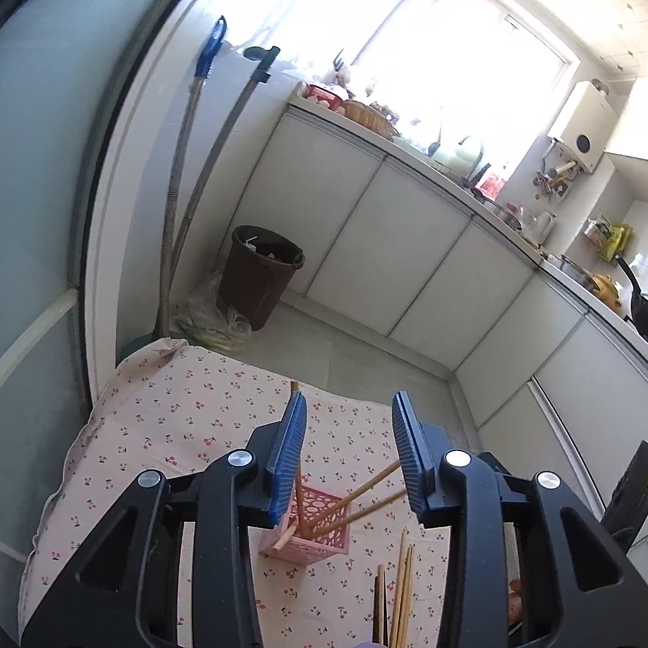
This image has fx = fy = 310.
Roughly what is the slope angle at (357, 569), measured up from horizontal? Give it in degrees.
roughly 0°
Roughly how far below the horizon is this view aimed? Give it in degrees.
roughly 30°
